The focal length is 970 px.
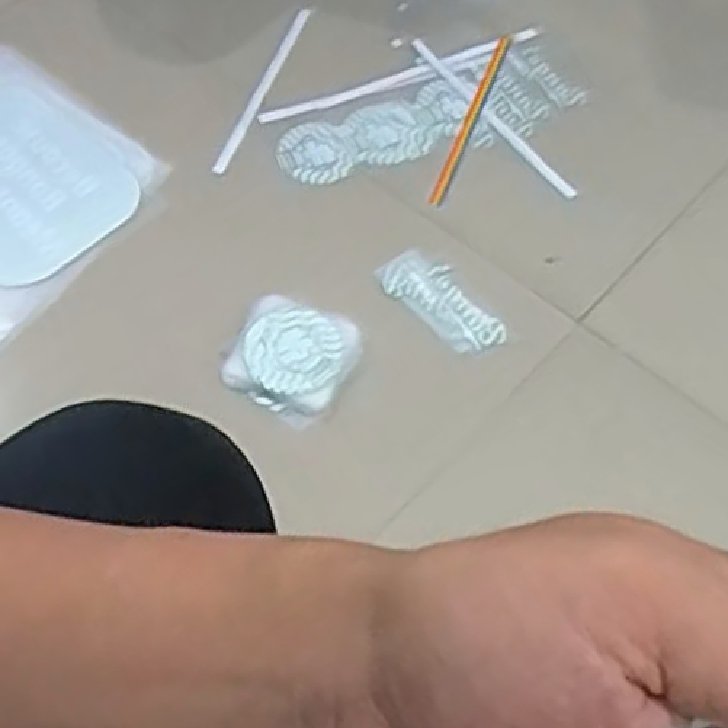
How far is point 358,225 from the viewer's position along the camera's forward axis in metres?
0.766

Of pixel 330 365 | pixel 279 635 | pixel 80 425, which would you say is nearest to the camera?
pixel 279 635

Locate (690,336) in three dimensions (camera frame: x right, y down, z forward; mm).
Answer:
(233, -22, 731)

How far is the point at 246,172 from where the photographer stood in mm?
795

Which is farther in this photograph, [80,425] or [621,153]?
[621,153]

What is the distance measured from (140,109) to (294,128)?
137 mm

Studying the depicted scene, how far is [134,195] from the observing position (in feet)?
2.534

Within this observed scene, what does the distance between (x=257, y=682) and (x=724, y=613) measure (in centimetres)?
11.2

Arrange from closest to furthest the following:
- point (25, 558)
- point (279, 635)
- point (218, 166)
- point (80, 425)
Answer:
point (279, 635) → point (25, 558) → point (80, 425) → point (218, 166)

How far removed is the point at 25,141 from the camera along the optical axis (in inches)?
30.94

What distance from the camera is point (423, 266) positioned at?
75.0cm

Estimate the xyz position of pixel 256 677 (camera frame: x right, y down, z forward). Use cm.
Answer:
(-2.7, 7.7, 24.7)

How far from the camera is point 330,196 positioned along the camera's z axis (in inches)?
31.11

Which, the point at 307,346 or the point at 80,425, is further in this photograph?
the point at 307,346

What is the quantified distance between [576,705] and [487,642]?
0.019 metres

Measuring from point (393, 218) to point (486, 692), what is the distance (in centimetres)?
59.9

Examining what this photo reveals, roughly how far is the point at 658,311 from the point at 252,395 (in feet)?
1.004

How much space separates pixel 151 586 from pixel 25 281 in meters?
0.520

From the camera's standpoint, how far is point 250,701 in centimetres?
24.9

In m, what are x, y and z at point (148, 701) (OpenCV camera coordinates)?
(-0.057, 0.088, 0.263)

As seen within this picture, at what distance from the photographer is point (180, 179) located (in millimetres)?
786

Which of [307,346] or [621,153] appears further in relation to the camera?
[621,153]

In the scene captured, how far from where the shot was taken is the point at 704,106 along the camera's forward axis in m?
0.847
